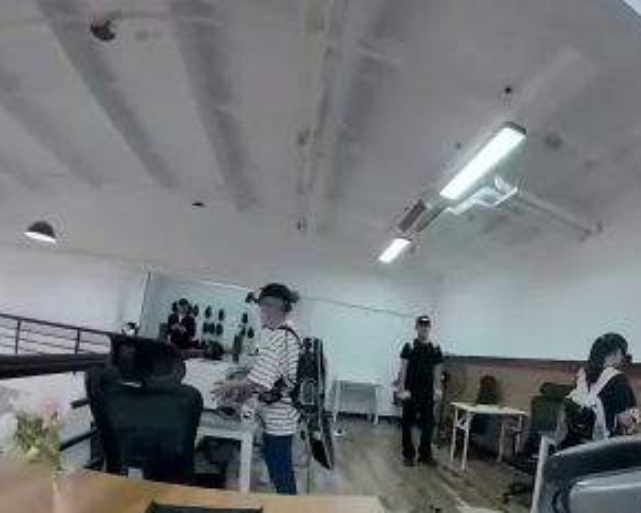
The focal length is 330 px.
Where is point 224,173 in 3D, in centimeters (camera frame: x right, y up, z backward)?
(-141.2, 122.3, -518.4)

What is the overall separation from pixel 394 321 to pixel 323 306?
4.170 ft

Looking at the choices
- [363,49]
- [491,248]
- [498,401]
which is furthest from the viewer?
[491,248]

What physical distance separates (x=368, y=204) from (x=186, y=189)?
11.098ft

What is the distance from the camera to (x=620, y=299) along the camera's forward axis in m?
2.278

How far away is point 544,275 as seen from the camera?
3.442 metres

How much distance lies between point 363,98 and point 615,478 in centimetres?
350.7

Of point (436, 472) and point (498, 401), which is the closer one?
point (436, 472)

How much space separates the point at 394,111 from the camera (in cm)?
322.4

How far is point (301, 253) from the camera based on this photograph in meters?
6.200

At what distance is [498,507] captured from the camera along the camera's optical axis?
2.019 m

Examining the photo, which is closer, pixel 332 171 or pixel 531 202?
pixel 531 202

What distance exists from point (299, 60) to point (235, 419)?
9.611 feet

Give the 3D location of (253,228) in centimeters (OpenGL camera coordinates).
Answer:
(-121.2, 50.8, -637.8)

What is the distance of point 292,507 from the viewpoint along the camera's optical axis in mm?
768

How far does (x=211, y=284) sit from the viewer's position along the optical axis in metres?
6.201

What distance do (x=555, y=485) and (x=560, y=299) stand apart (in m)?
3.837

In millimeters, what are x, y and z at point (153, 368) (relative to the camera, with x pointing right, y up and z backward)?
(-642, -381, -1217)

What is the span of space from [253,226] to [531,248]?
15.343 ft

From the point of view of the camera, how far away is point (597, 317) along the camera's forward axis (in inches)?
98.13

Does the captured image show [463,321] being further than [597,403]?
Yes

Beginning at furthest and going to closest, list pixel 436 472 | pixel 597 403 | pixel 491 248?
pixel 491 248
pixel 436 472
pixel 597 403

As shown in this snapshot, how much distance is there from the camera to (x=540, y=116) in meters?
2.298
